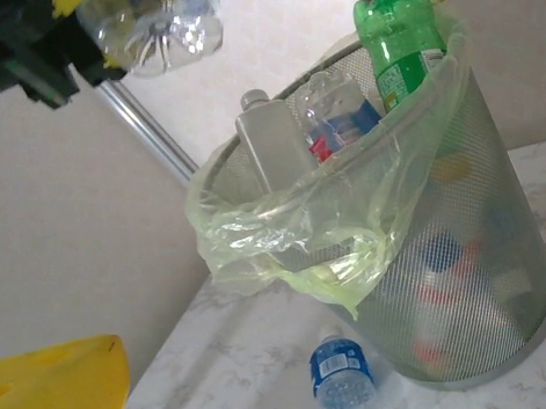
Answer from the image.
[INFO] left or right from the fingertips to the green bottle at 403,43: right
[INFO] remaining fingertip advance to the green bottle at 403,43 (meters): 0.28
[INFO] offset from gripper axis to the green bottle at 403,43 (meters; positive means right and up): [0.04, 0.03]
